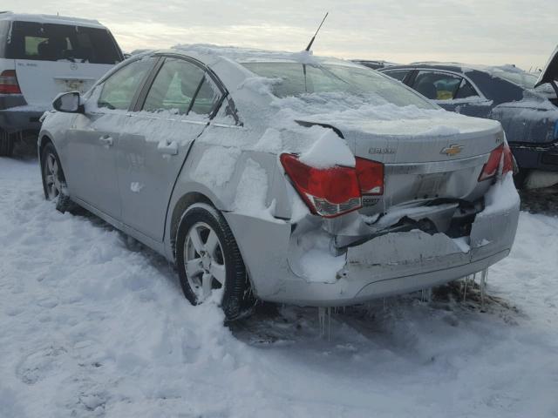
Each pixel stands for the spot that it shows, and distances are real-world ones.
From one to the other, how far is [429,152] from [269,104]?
33.8 inches

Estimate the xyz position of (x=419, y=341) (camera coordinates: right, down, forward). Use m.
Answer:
(0.76, 0.71, 3.06)

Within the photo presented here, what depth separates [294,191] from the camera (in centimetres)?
259

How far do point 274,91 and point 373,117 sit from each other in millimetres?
560

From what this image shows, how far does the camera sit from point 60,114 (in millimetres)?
5250

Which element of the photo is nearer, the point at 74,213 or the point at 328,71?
the point at 328,71

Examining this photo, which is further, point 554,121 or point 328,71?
point 554,121

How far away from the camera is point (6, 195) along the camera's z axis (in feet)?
19.3

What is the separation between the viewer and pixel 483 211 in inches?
116

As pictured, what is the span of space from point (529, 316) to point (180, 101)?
252 cm

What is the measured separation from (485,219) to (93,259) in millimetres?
2625

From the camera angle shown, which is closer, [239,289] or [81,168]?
[239,289]

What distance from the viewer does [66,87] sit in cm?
797

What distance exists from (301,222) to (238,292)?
2.04 feet

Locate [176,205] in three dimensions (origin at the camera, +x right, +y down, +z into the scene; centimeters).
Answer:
(-61, -2, 340)

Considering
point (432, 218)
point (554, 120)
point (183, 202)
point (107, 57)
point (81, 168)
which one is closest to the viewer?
point (432, 218)

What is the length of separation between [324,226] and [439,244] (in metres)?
0.60

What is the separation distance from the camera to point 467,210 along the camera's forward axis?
2.99 meters

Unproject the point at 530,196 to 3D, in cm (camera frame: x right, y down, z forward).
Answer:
(291, -15, 659)

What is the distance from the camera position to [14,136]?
8211 mm

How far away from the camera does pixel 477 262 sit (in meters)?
2.94

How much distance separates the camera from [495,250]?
303cm

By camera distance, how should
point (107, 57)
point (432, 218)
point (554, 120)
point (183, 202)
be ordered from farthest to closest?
point (107, 57) → point (554, 120) → point (183, 202) → point (432, 218)
